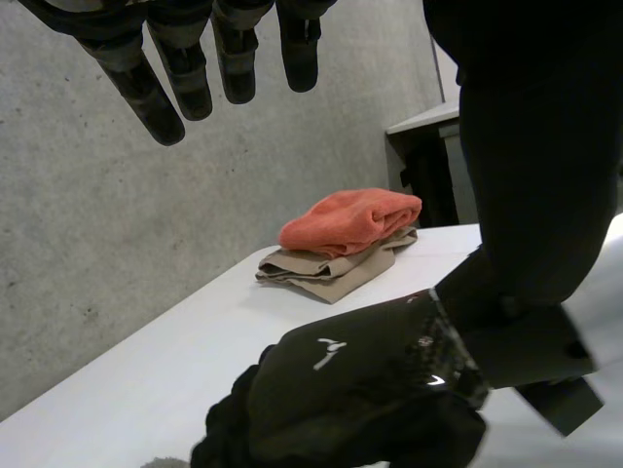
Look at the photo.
Of the pair point column 588, row 395 and point column 565, row 320, the one farther out is point column 588, row 395.
Between point column 325, row 62 and point column 538, row 314, the one more in the foreground is point column 538, row 314.
Point column 567, row 333 has a depth from the camera of 148 mm.
